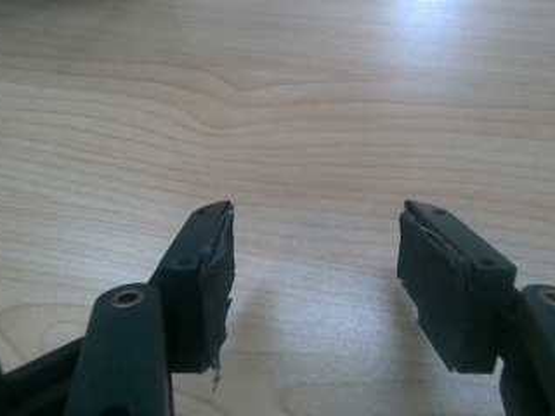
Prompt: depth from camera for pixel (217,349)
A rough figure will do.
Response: 79 millimeters

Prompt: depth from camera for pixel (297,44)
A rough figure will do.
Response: 188 millimeters

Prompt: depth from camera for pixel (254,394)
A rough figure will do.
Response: 104 millimeters

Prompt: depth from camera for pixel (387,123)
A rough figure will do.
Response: 152 millimeters

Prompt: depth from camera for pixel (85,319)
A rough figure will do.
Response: 123 millimeters

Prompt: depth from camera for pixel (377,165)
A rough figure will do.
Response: 142 millimeters

